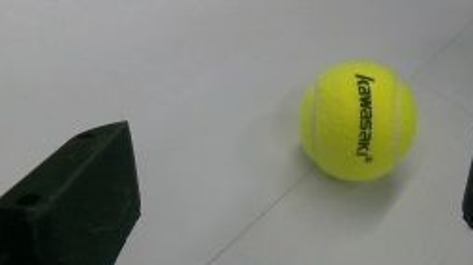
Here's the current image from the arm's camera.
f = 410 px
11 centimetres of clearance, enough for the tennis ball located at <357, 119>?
yes

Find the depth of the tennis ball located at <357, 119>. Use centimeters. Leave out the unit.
20.4

